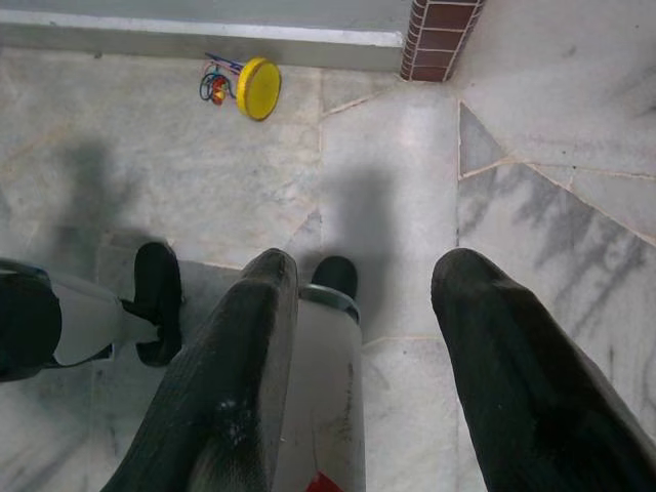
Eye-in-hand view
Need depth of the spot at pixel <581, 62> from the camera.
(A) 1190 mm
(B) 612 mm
(B) 612 mm
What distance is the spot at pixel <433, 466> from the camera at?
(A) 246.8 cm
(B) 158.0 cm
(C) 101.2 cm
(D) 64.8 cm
(D) 64.8 cm
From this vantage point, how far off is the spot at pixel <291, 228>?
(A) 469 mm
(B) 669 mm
(B) 669 mm
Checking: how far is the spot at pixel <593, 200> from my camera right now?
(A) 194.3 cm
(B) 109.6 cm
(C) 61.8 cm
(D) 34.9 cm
(C) 61.8 cm
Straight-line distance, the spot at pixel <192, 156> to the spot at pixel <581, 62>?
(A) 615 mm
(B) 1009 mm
(A) 615 mm
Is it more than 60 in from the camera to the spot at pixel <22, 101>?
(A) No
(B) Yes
(A) No
